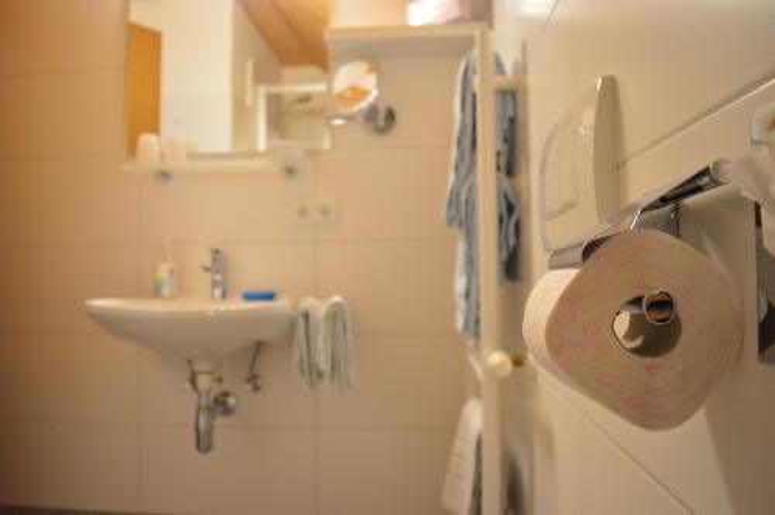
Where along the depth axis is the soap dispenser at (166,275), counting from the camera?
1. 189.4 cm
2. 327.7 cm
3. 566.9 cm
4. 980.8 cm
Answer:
1
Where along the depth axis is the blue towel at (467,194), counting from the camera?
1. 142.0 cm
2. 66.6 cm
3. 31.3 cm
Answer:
1
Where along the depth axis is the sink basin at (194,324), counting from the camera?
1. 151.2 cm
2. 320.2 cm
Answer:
1
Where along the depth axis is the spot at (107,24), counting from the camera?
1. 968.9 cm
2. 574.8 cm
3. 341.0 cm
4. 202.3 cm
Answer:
4
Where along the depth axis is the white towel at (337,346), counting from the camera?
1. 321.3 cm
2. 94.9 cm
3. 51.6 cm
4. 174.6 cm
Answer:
4
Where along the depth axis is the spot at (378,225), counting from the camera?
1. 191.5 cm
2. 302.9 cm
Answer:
1
